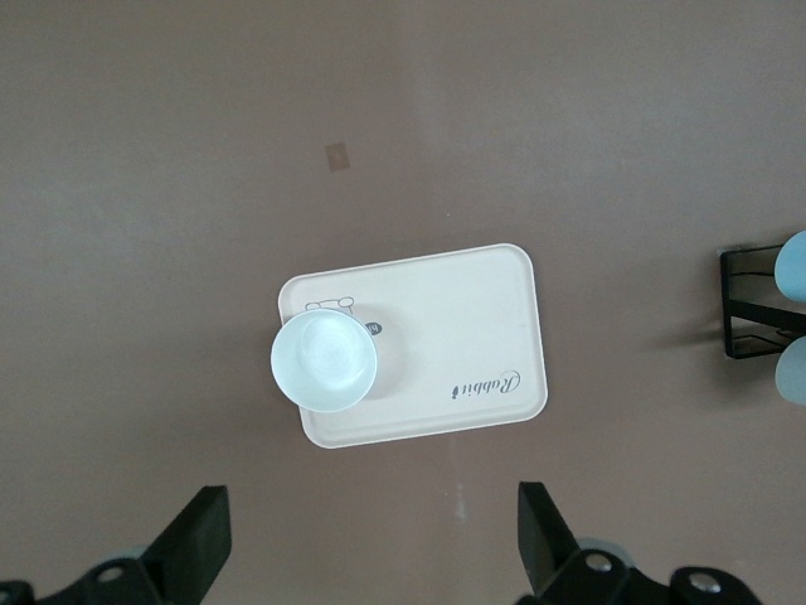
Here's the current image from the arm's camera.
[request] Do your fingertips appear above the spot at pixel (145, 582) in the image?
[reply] Yes.
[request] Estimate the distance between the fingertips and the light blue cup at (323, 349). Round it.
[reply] 17 inches.
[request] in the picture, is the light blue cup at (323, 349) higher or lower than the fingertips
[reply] Higher.
